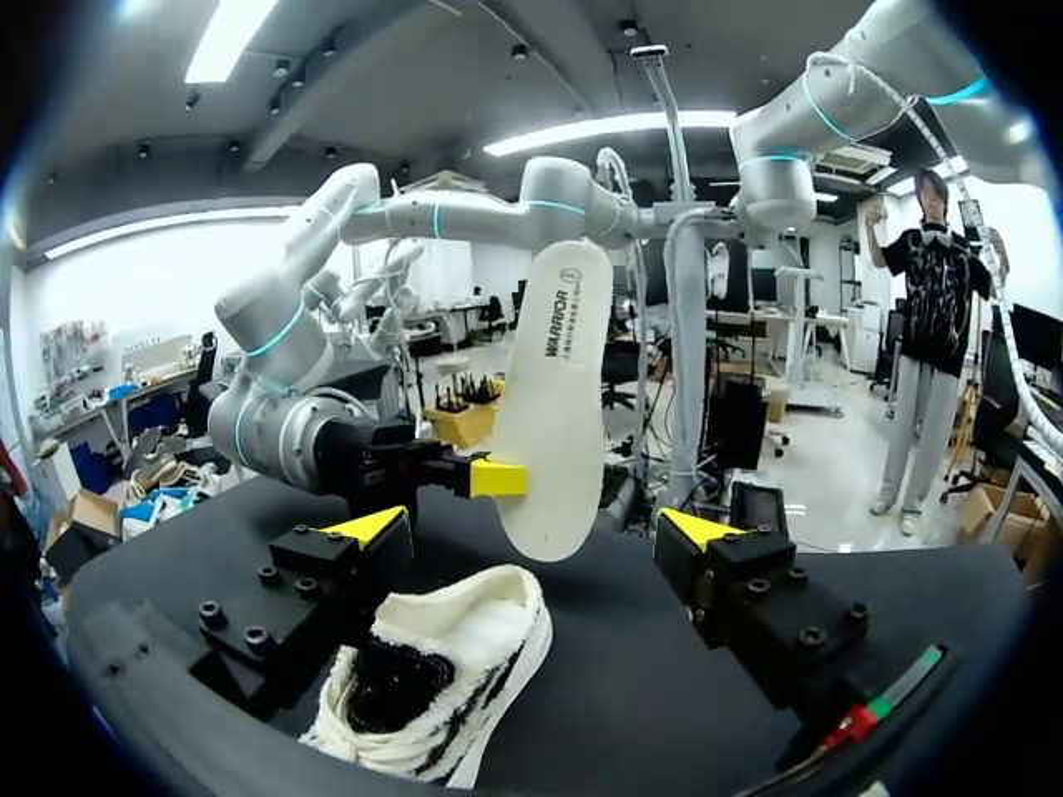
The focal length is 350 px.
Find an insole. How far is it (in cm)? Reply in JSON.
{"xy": [548, 424], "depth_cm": 25.3}
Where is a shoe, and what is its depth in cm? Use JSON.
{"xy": [474, 635], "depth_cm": 22.1}
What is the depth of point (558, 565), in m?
0.307
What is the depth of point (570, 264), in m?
0.265
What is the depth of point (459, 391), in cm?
259.5
